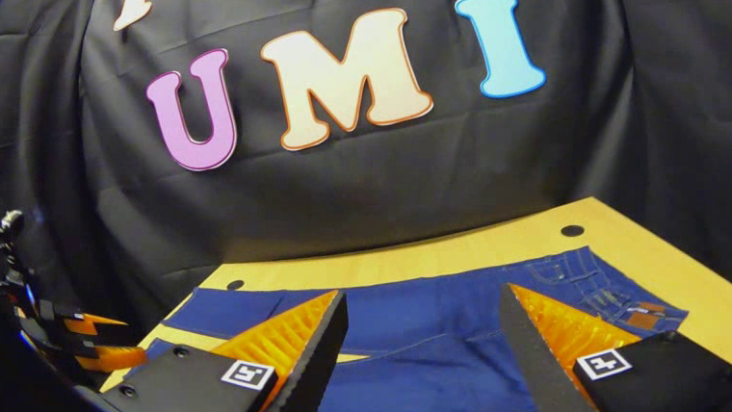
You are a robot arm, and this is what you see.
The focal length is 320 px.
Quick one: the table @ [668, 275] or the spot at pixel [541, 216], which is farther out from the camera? The spot at pixel [541, 216], by depth.
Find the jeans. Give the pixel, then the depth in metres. [430, 364], 0.364 m
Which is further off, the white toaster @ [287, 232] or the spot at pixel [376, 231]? The camera can't see the white toaster from here.
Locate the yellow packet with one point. No yellow packet in view, so I can't say.
